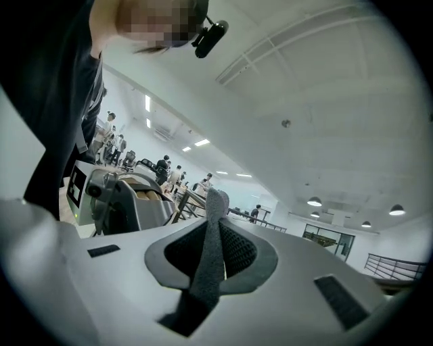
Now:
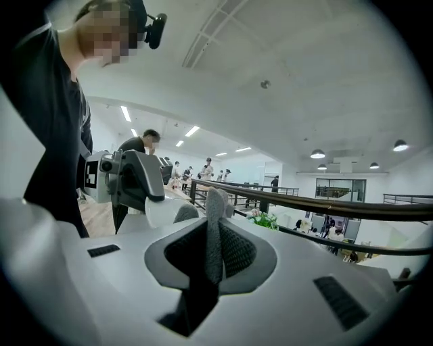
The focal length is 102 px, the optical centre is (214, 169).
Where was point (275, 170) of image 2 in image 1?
[268, 204]
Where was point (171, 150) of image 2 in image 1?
[177, 152]
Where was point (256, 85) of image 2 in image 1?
[277, 122]
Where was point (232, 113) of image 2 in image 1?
[246, 139]
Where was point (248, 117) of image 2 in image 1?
[259, 148]
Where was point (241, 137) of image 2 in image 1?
[246, 165]
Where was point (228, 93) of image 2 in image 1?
[248, 120]
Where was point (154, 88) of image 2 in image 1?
[182, 91]
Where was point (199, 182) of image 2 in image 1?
[192, 195]
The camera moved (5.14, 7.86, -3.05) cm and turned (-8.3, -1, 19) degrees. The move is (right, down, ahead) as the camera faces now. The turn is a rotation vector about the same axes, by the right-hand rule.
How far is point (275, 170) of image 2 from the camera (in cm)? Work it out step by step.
Match in image 1: (268, 204)
Lens distortion: too large to triangulate
Depth by eye: about 490.6 cm
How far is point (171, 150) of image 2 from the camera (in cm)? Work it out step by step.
Match in image 1: (177, 152)
Lens distortion: small
Corrected for the turn = (177, 152) rotated by (8.3, 1, -19) degrees = (172, 150)
Shift in x = 172 - 171 = 1 px, too small to triangulate
Depth by eye: about 639.8 cm
